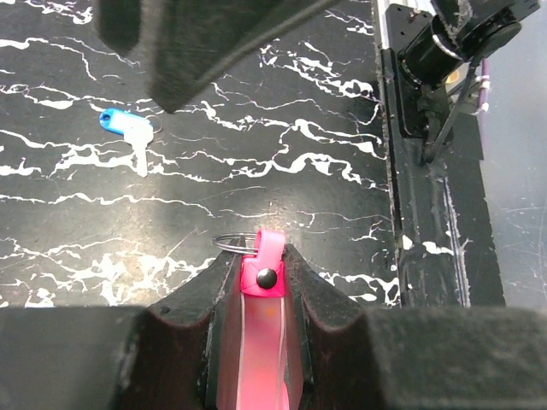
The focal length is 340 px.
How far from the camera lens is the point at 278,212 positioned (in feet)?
1.080

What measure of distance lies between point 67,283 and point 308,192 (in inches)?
9.01

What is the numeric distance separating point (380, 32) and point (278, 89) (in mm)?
182

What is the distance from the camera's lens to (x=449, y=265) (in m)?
0.361

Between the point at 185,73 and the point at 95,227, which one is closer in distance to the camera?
the point at 185,73

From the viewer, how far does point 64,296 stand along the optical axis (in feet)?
0.865

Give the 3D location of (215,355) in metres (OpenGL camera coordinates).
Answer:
(-0.010, -0.030, -0.068)

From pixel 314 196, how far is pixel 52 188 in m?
0.239

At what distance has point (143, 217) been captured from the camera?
29.6cm

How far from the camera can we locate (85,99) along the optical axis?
12.36 inches

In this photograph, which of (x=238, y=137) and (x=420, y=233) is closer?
(x=238, y=137)

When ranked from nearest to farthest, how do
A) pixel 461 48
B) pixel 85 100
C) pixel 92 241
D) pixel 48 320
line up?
pixel 48 320, pixel 92 241, pixel 85 100, pixel 461 48

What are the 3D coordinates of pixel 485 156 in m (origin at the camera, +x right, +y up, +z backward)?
(0.274, 0.063, -0.417)

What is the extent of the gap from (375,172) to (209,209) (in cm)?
18.7

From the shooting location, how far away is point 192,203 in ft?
1.019

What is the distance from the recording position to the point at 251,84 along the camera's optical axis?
36.4 centimetres

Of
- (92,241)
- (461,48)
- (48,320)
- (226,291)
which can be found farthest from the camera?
(461,48)

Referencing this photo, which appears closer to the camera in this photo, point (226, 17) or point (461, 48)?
point (226, 17)

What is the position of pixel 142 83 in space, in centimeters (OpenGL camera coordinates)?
(-12.5, 12.4, -33.3)

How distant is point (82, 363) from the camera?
0.030 m

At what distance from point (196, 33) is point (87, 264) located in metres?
0.242

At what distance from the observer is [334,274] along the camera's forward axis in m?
0.325

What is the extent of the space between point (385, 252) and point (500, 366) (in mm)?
331
